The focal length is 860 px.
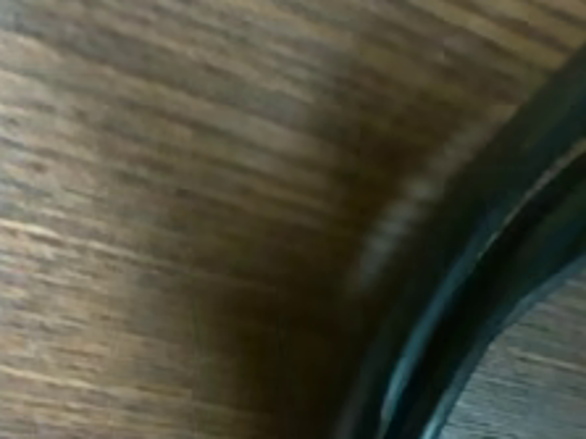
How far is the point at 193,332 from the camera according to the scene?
90mm

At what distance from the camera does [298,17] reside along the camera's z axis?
0.270 feet

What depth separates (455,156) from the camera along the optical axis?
9.2cm

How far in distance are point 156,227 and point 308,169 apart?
16mm

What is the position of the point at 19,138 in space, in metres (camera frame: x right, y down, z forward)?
(-0.024, -0.007, 0.079)

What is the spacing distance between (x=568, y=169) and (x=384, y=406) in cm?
3.3

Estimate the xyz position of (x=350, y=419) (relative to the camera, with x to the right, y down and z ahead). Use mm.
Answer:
(7, 22, 94)

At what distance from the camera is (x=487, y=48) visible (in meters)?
0.089

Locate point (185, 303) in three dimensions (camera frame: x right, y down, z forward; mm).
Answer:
(-11, 9, 89)

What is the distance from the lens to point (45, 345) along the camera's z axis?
0.087m

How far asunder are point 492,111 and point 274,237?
2.7 cm

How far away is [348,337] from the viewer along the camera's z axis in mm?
96

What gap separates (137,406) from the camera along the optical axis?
0.092m

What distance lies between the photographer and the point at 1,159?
7.9cm

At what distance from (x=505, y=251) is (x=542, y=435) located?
0.108ft

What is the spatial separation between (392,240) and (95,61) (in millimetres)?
36

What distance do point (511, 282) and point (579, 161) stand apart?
1.6 cm

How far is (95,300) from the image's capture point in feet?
0.284
